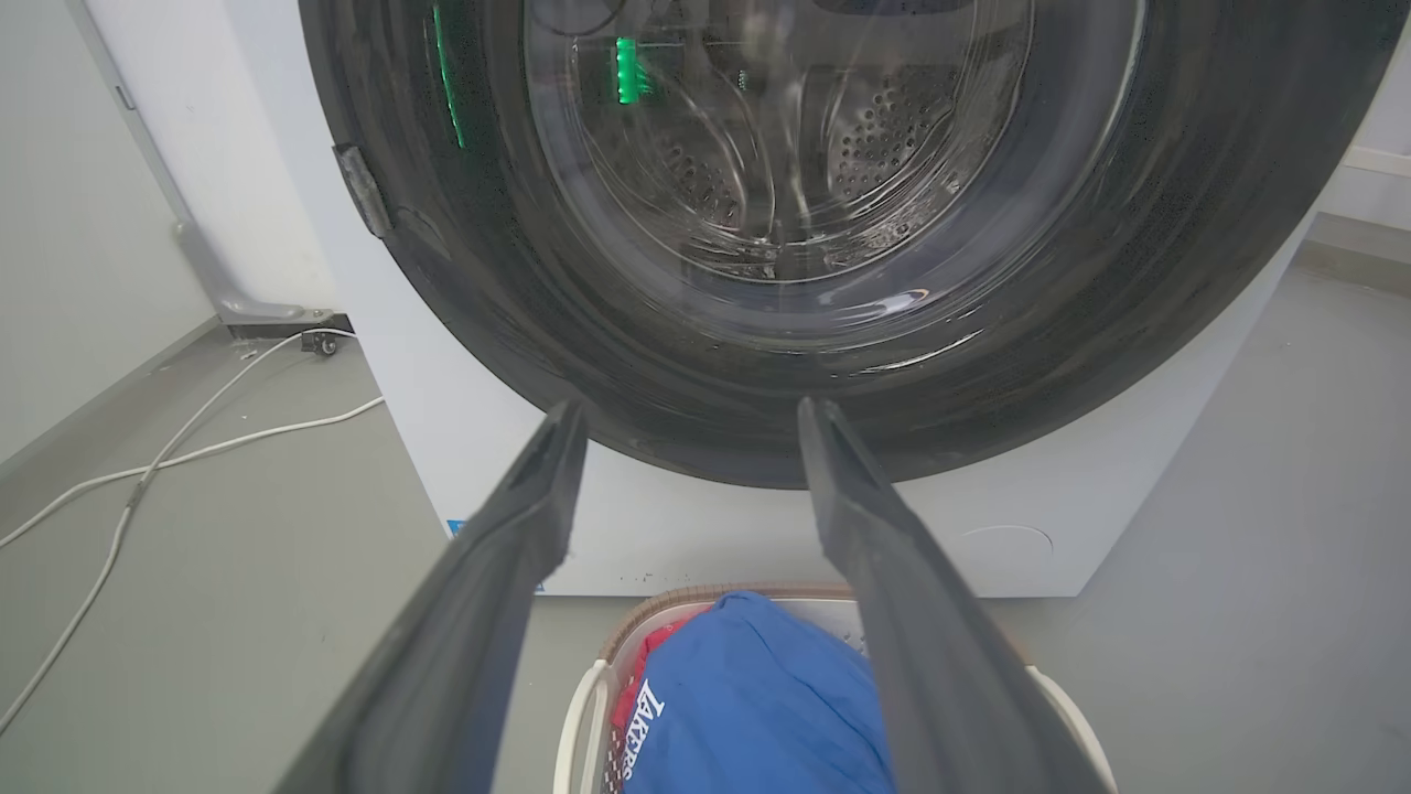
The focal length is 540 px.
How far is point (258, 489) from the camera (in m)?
0.727
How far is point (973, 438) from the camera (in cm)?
34.0
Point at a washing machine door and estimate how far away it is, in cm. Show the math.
Location: (530, 275)
Edges: (386, 244), (1279, 244)
Apparent size = 1279 - 386 = 893 px
True size: about 46.7 cm
Distance from the camera = focal length * true size / apparent size = 540 * 46.7 / 893 = 28.2 cm
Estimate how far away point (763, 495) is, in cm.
44.2
